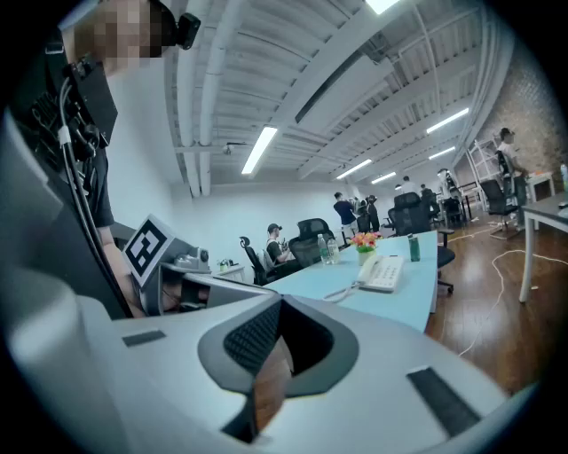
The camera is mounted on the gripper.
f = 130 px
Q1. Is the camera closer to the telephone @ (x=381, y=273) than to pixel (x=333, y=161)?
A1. yes

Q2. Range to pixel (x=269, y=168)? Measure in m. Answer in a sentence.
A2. Pixel (x=269, y=168) has a depth from the camera of 3.64 m.

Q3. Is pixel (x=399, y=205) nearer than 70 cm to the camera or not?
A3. no

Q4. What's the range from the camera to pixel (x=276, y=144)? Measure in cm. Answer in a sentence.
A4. Pixel (x=276, y=144) lies at roughly 268 cm from the camera.

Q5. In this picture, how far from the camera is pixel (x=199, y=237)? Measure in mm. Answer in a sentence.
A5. Pixel (x=199, y=237) appears at a camera distance of 2617 mm.

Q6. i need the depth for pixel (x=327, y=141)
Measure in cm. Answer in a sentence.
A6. Pixel (x=327, y=141) appears at a camera distance of 292 cm.

